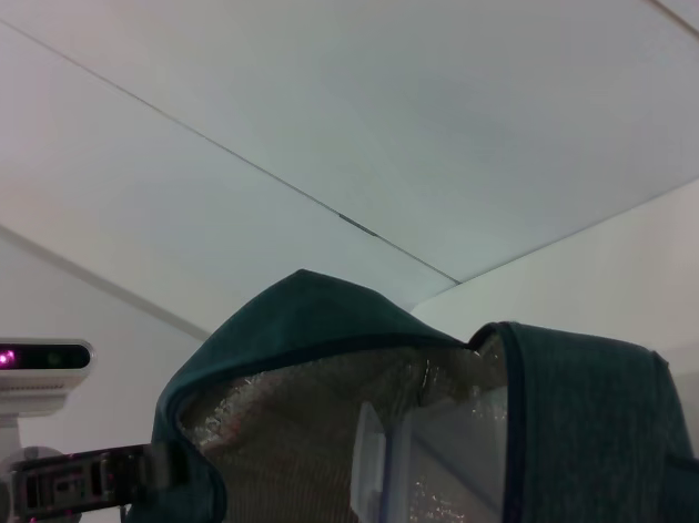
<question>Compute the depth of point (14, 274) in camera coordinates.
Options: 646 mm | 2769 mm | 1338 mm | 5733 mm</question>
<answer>1338 mm</answer>
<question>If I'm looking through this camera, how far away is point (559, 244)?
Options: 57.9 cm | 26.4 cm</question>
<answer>57.9 cm</answer>
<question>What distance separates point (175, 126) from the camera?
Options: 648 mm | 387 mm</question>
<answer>648 mm</answer>
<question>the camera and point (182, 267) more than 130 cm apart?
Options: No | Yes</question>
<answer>No</answer>
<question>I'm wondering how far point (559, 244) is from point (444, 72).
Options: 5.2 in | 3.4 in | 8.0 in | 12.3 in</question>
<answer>8.0 in</answer>
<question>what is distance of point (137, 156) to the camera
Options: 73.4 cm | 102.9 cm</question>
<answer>73.4 cm</answer>
